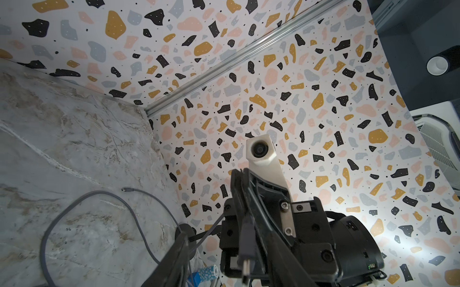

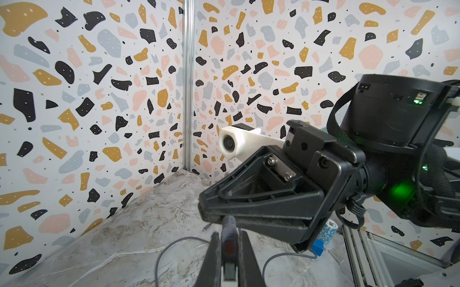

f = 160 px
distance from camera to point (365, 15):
18.4 inches.
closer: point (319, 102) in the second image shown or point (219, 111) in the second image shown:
Point (319, 102) in the second image shown.
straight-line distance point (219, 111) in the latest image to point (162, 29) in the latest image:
13.1 inches.
